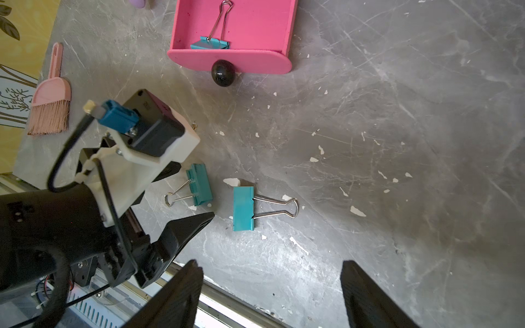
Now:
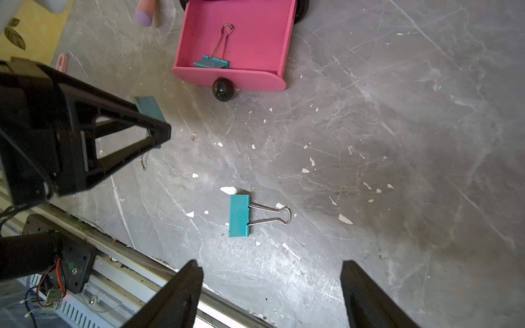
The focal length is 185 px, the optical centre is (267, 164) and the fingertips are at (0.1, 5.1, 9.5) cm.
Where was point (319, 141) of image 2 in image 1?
[329, 128]
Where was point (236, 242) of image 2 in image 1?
[241, 236]
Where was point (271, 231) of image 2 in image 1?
[278, 224]
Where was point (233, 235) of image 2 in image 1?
[238, 229]
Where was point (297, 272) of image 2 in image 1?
[306, 267]
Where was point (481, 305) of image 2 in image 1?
[510, 304]
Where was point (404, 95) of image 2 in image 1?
[425, 72]
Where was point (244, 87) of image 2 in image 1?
[246, 70]
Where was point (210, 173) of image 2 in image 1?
[212, 164]
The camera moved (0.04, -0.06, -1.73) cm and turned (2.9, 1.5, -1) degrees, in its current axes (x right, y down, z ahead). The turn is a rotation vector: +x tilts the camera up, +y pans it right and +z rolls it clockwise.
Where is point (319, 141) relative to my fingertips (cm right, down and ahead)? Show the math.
Match in image 1: (329, 128)
Lens distortion: small
With the camera's turn undone = (329, 128) rotated by (-2.9, -1.5, 1) degrees = (324, 139)
Disparity in x = 324 - 319 = 5 px, too small to triangulate
Depth by eye ~ 24.1 cm
Right of the camera ~ 6.8 cm
Down from the camera ~ -2.8 cm
From the fingertips = (right, down, depth) - fingertips = (6.8, -2.8, 24.1) - (0.1, 5.1, 9.5) = (6.7, -7.9, 14.6) cm
Between the fingers? no
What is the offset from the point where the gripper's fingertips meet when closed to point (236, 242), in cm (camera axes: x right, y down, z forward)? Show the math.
Match in image 1: (241, 236)
Lens distortion: small
With the camera's turn undone = (241, 236) rotated by (-2.9, -1.5, 1) degrees = (234, 247)
Disparity in y = 247 - 242 = 5 px, too small to triangulate
Depth by eye ~ 25.2 cm
Right of the camera ~ -4.2 cm
Down from the camera ~ 10.0 cm
From the fingertips = (right, down, depth) - fingertips = (-4.2, 10.0, 25.2) - (0.1, 5.1, 9.5) = (-4.3, 4.9, 15.7) cm
Between the fingers? no
